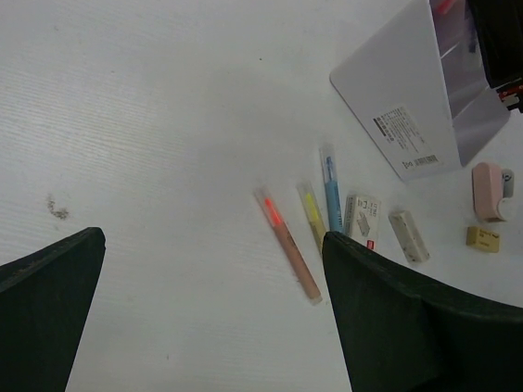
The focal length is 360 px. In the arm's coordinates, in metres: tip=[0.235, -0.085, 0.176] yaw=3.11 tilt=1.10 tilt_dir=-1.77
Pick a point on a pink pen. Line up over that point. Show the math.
Pink pen: pixel (289, 246)
Going straight down, the gripper lands at: (157, 250)
Gap right in the image ≈ 0.117 m
Gap up in the image ≈ 0.006 m
Image right, in the arm's axes = (cos(yaw), sin(yaw)) = (cos(3.11), sin(3.11)) = (-1.000, 0.032)
Image up, in the arm's axes = (-sin(yaw), cos(yaw)) = (-0.032, -1.000)
Move = gap right * image right + gap up * image up = 0.117 * (-1.000, 0.032) + 0.006 * (-0.032, -1.000) = (-0.117, -0.002) m
New position = tip + move = (0.235, -0.085) + (-0.117, -0.002) = (0.118, -0.087) m
Length of the move = sqrt((-0.117)^2 + (-0.002)^2) = 0.117 m
Lined up already (within 0.02 m)? 0.117 >= 0.02, so no
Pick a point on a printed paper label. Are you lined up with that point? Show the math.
Printed paper label: pixel (409, 139)
Going straight down, the gripper lands at: (157, 250)
Gap right in the image ≈ 0.225 m
Gap up in the image ≈ 0.106 m
Image right, in the arm's axes = (cos(yaw), sin(yaw)) = (cos(3.11), sin(3.11)) = (-1.000, 0.032)
Image up, in the arm's axes = (-sin(yaw), cos(yaw)) = (-0.032, -1.000)
Move = gap right * image right + gap up * image up = 0.225 * (-1.000, 0.032) + 0.106 * (-0.032, -1.000) = (-0.228, -0.099) m
New position = tip + move = (0.235, -0.085) + (-0.228, -0.099) = (0.007, -0.184) m
Length of the move = sqrt((-0.228)^2 + (-0.099)^2) = 0.249 m
Lined up (within 0.02 m)? 0.249 >= 0.02, so no
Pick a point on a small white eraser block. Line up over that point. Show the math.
Small white eraser block: pixel (409, 237)
Going straight down, the gripper lands at: (157, 250)
Gap right in the image ≈ 0.244 m
Gap up in the image ≈ 0.016 m
Image right, in the arm's axes = (cos(yaw), sin(yaw)) = (cos(3.11), sin(3.11)) = (-1.000, 0.032)
Image up, in the arm's axes = (-sin(yaw), cos(yaw)) = (-0.032, -1.000)
Move = gap right * image right + gap up * image up = 0.244 * (-1.000, 0.032) + 0.016 * (-0.032, -1.000) = (-0.245, -0.008) m
New position = tip + move = (0.235, -0.085) + (-0.245, -0.008) = (-0.010, -0.093) m
Length of the move = sqrt((-0.245)^2 + (-0.008)^2) = 0.245 m
Lined up already (within 0.02 m)? 0.245 >= 0.02, so no
